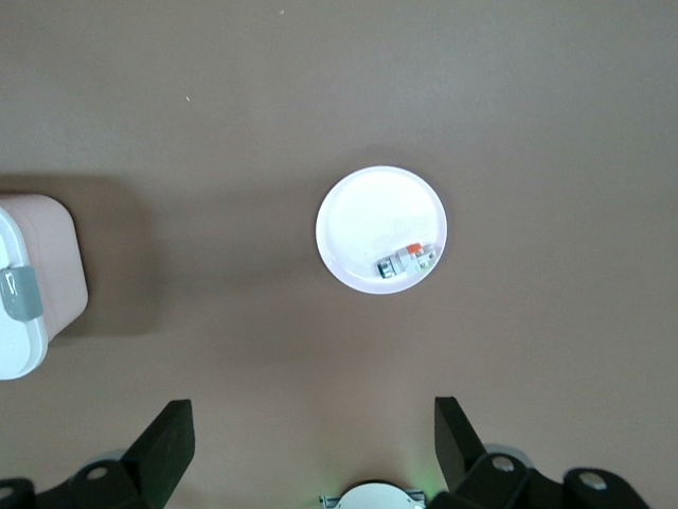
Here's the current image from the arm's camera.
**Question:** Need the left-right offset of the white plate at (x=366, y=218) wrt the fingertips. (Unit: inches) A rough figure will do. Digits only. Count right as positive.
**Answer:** 2

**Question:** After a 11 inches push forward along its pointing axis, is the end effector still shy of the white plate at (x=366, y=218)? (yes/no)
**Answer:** Yes.

